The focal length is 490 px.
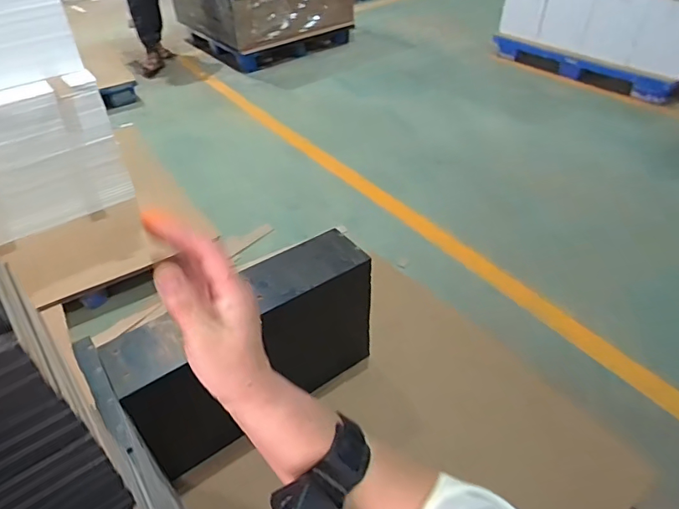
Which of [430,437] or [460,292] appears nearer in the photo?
[430,437]

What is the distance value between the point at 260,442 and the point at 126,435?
0.54 meters

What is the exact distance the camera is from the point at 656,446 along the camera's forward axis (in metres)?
1.35

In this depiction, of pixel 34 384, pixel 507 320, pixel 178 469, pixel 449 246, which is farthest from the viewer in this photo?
pixel 449 246

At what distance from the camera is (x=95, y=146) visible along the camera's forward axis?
5.711 ft

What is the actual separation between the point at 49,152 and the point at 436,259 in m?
1.44

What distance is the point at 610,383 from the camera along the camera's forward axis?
4.692 ft

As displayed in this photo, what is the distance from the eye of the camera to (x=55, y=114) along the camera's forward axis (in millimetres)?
1625

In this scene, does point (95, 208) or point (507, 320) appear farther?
point (95, 208)

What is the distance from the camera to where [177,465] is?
107.6 cm

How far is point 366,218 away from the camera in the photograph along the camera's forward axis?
199.3 cm

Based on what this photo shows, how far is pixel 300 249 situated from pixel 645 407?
1.05 meters

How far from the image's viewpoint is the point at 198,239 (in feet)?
1.06

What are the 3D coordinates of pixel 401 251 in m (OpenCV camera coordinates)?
(0.240, -0.011, 1.918)

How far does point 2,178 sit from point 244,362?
1.70 m

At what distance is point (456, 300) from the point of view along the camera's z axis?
5.878 ft

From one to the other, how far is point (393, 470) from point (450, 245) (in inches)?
34.34

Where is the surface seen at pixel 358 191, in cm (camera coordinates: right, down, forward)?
(8.1, -26.7, 207.4)

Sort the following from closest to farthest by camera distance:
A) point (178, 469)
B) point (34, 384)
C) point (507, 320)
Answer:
point (34, 384) < point (178, 469) < point (507, 320)

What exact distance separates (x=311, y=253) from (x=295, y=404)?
2.322 feet

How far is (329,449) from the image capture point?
0.36 metres

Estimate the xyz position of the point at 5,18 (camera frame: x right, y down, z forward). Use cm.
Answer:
(-109.1, -77.0, 153.6)
